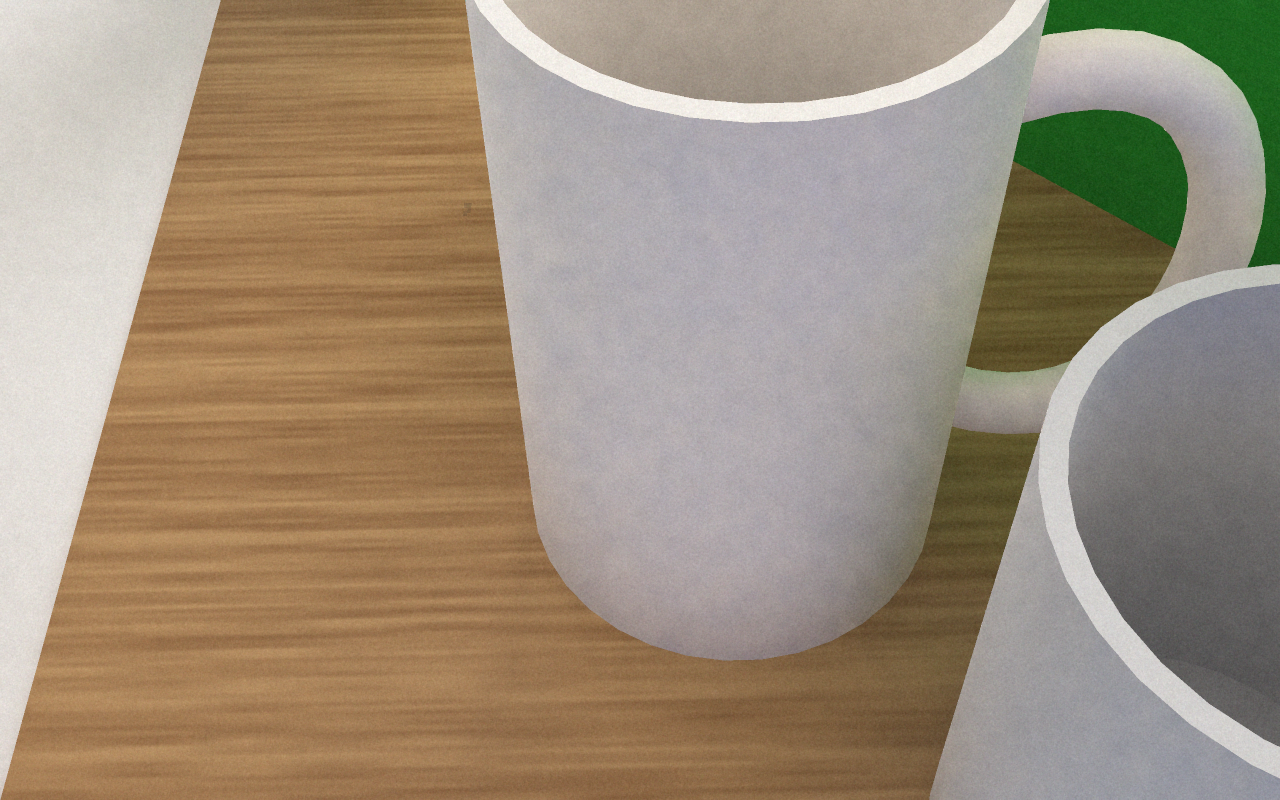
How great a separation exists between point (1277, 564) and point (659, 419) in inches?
3.57

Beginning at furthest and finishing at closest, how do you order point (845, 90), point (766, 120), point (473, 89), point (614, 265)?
point (473, 89), point (845, 90), point (614, 265), point (766, 120)

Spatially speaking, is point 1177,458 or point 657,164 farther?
point 1177,458

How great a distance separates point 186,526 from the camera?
259mm

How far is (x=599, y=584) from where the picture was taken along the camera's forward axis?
0.780 feet

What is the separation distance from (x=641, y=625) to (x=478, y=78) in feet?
0.321

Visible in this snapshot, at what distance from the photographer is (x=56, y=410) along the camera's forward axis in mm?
278

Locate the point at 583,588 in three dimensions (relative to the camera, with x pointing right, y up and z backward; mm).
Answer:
(-9, -31, -244)

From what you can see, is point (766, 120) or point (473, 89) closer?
point (766, 120)

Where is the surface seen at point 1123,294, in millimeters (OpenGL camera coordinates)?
(94, 21, -289)

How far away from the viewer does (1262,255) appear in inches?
11.12

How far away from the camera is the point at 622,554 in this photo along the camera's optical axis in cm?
22.5

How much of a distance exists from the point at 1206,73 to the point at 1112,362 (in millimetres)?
45

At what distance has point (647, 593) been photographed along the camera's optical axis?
230mm

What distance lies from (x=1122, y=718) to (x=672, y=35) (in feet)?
0.411

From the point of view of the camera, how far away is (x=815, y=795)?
226 mm

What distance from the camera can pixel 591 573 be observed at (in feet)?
0.777
